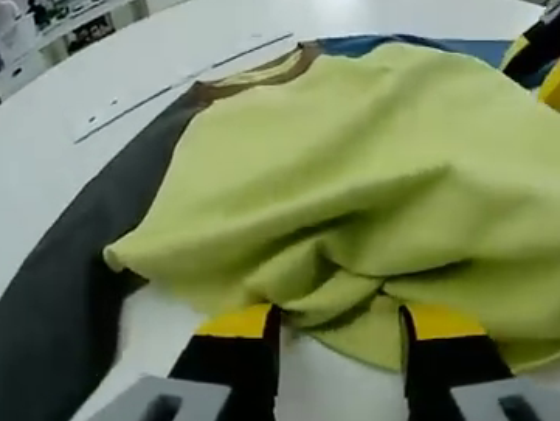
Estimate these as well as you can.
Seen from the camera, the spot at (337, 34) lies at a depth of 34.1 cm.
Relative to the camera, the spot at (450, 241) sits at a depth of 10.2 cm.
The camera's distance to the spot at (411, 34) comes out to 31.1 cm.
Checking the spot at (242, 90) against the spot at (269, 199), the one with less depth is the spot at (269, 199).
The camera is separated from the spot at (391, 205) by 11.5 cm.
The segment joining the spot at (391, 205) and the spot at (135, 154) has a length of 20.1 cm.
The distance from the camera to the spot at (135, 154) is 23.7 cm.
